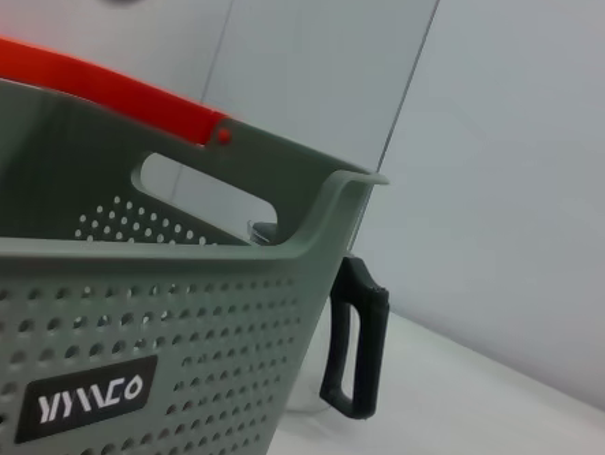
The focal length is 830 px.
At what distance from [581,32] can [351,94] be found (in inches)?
10.08

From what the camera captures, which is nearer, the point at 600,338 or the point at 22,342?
the point at 22,342

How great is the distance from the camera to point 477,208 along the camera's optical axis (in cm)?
95.9

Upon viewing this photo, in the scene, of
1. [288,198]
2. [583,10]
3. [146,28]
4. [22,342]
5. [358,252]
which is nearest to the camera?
[22,342]

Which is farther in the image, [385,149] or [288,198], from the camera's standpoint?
[385,149]

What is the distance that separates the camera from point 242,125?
479 millimetres

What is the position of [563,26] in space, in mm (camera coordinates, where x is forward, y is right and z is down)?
(909, 279, -216)

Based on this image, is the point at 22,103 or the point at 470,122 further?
the point at 470,122

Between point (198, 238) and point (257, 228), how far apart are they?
0.114 meters

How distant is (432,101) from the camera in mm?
976

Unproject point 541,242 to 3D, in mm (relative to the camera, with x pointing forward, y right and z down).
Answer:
(931, 262, 16)

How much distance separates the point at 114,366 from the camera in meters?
0.284

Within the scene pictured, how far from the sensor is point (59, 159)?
521 mm

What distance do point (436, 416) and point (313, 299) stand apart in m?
0.339

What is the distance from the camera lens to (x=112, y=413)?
0.961 ft

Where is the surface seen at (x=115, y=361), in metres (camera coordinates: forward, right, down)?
(0.284, -0.064, 0.046)

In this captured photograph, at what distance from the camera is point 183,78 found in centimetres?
64.5

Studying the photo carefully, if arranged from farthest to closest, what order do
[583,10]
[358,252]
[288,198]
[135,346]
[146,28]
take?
[358,252] > [583,10] > [146,28] > [288,198] > [135,346]

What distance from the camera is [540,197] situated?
0.929 meters

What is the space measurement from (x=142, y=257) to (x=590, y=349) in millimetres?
755

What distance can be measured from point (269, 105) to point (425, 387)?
291mm

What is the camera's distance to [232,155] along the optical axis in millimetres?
481

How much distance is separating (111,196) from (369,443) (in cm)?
25.2
